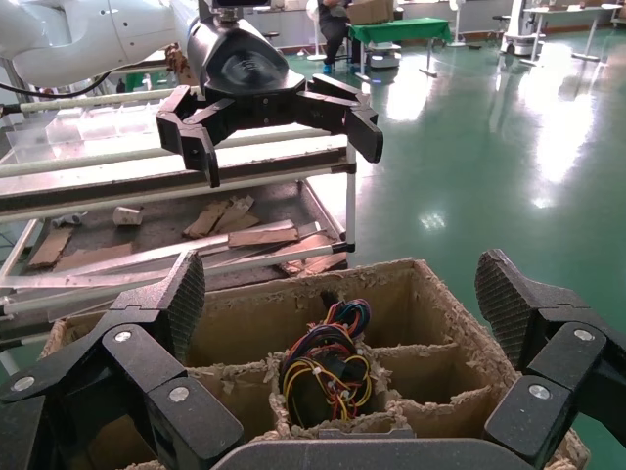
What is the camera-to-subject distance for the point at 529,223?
247.0 centimetres

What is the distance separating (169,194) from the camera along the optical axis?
1094 mm

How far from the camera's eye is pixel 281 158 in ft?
3.742

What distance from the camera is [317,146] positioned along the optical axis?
1.194 metres

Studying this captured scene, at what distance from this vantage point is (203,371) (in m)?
0.392

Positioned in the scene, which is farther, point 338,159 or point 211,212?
point 211,212

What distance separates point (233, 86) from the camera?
33.2 cm

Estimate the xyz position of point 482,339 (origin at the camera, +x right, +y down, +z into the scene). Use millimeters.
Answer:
(156, 96, 391)

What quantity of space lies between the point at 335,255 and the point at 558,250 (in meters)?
1.436

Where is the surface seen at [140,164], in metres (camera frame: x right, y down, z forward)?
(-0.464, -0.190, 1.141)

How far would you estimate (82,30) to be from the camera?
1.656ft

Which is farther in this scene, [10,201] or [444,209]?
[444,209]

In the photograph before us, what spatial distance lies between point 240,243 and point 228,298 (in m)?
1.046

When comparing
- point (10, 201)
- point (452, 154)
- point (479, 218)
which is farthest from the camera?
point (452, 154)

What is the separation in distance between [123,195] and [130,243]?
491 millimetres

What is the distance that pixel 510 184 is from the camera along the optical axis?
287.1 cm

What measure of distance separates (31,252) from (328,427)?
5.042 ft

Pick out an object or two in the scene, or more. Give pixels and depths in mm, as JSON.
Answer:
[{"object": "power supply", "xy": [328, 367], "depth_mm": 387}]
